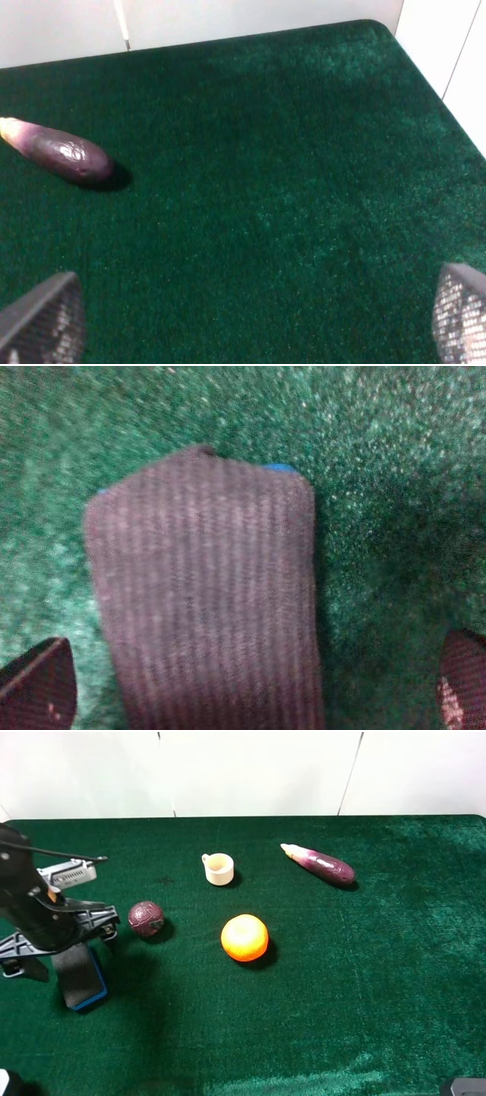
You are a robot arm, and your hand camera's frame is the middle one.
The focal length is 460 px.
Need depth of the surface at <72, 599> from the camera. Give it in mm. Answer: 141 mm
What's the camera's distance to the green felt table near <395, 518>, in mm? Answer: 132 mm
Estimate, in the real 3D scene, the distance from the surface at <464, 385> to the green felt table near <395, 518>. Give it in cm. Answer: 3.9 cm
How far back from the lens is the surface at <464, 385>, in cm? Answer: 12.2 cm
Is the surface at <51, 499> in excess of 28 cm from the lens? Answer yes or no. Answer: no
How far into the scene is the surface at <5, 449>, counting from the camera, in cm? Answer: 12.6 cm
